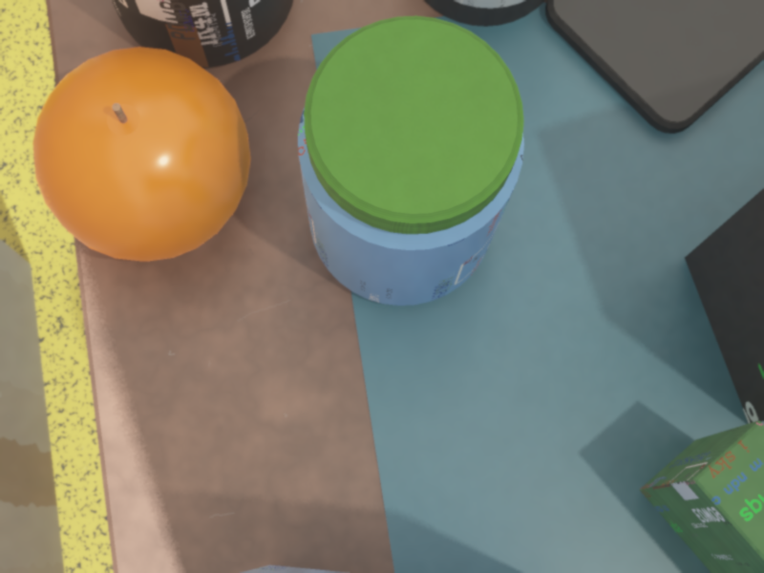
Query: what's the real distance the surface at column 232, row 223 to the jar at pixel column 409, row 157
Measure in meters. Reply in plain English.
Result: The distance is about 0.118 m.
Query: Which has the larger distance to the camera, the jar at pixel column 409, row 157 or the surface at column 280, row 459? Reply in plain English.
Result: The more distant is the surface at column 280, row 459.
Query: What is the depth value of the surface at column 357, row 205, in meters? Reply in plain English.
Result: The camera is 0.295 m from the surface at column 357, row 205.
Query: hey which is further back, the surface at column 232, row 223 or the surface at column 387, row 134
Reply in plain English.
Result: The surface at column 232, row 223 is the more distant one.
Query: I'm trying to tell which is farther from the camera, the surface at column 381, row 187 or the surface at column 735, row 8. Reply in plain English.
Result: The surface at column 735, row 8 is deeper.
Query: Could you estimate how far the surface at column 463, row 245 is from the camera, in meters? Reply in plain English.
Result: Estimated at 0.323 m.
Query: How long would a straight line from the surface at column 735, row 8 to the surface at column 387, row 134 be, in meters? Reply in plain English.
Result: They're about 0.181 m apart.
